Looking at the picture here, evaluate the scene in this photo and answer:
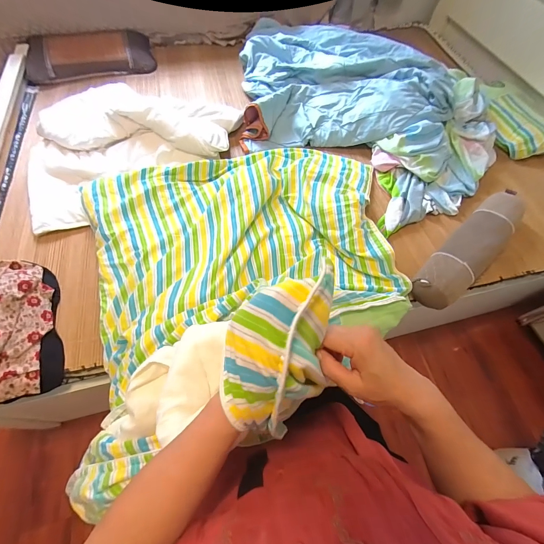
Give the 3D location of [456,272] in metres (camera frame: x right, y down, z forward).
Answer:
(0.486, 0.001, 0.756)

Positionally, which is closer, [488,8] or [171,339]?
[171,339]

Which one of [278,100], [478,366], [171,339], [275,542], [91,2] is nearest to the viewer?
[275,542]

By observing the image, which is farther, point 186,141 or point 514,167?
point 514,167

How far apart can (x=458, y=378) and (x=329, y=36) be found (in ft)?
5.33

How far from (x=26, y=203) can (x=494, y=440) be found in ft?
6.07

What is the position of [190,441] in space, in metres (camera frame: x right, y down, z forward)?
(-0.082, 0.171, 0.289)

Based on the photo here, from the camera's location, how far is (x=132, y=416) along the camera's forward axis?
1.509 feet

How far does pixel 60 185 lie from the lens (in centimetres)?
89.9

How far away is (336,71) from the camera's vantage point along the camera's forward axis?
110.2cm

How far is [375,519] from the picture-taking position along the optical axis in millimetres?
237

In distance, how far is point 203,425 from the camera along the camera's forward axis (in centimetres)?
29.3

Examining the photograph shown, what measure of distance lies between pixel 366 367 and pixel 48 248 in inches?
36.34

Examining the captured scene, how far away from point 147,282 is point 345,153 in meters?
0.85

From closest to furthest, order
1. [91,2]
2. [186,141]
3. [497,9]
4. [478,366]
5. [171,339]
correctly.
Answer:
1. [171,339]
2. [186,141]
3. [478,366]
4. [91,2]
5. [497,9]

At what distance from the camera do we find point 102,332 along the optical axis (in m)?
0.68

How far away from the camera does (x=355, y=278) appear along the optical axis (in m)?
0.77

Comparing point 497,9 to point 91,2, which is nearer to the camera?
point 91,2

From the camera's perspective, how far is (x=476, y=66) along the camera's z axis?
149.1cm

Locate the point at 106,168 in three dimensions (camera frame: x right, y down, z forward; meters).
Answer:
(-0.553, -0.347, 0.962)

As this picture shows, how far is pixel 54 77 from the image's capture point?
1228 mm

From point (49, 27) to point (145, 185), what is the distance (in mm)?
1160

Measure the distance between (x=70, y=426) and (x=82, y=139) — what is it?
38.69 inches
